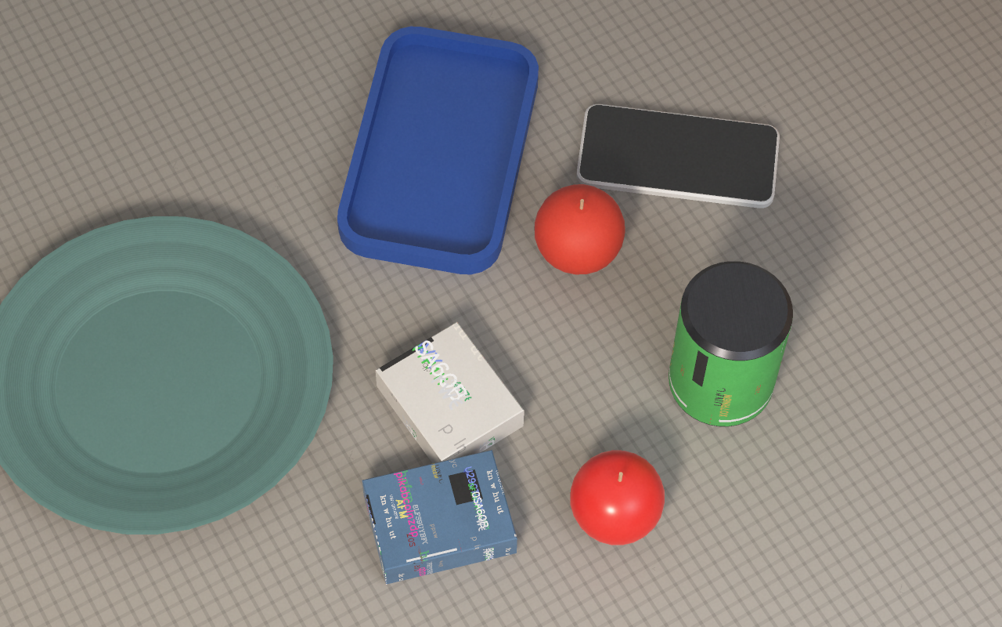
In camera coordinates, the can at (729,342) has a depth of 1.41 metres.
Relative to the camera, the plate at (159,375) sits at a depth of 1.52 metres.
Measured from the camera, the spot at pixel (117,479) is 1.48 metres away.
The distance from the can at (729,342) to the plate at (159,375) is 0.40 metres.
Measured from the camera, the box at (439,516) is 1.44 metres away.
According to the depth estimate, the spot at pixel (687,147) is 1.61 metres from the camera.
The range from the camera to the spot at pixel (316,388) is 1.50 metres.
